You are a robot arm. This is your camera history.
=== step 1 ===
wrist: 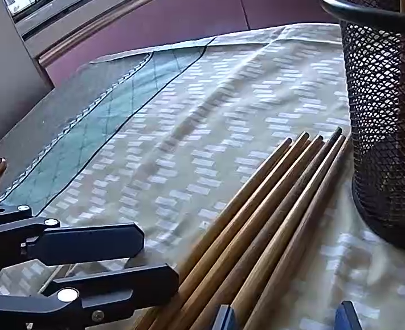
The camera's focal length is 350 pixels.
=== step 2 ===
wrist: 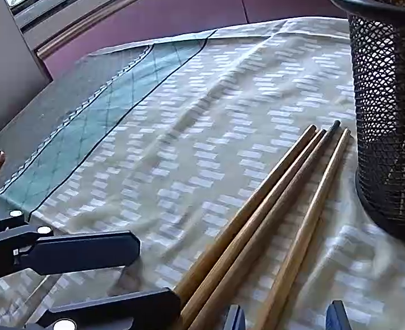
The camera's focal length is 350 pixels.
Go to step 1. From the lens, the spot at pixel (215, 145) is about 9 inches away.
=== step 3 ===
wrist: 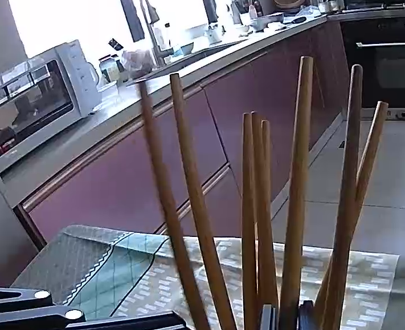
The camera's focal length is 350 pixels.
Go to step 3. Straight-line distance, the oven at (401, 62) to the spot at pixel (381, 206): 43 inches.
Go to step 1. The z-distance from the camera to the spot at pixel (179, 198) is 8 inches.
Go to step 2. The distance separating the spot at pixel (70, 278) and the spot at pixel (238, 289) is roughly 4 inches.
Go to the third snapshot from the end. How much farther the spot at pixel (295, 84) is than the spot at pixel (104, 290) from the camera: 5 inches.
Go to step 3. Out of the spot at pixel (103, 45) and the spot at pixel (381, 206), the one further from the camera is the spot at pixel (103, 45).
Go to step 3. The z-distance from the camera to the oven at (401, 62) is 76 inches.
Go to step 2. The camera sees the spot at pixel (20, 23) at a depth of 31 inches.
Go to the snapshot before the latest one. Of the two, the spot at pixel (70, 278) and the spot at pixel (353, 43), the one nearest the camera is the spot at pixel (353, 43).
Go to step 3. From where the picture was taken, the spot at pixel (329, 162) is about 76 inches away.
